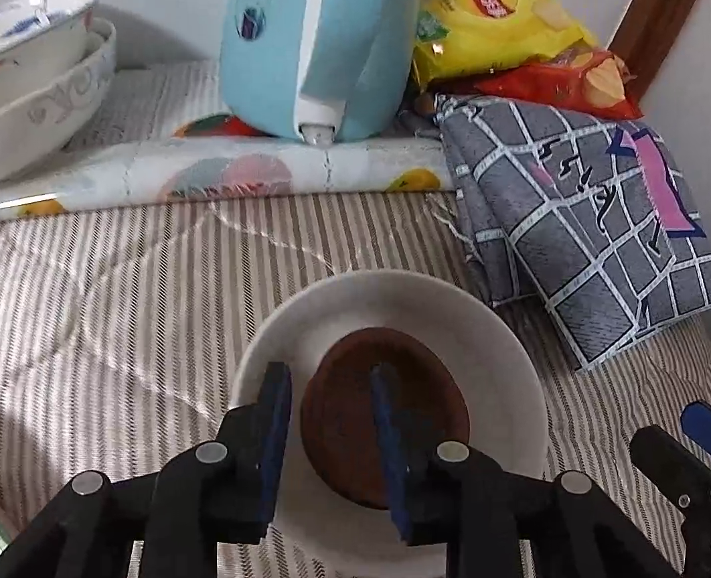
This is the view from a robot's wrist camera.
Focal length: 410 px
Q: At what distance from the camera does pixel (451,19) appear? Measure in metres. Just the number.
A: 0.291
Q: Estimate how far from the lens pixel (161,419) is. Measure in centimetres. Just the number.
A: 17.4
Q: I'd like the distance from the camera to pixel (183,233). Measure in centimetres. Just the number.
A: 23.0
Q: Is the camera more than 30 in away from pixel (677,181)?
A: No.
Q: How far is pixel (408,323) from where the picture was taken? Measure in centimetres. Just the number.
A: 18.2
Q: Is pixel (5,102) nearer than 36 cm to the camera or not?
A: Yes.
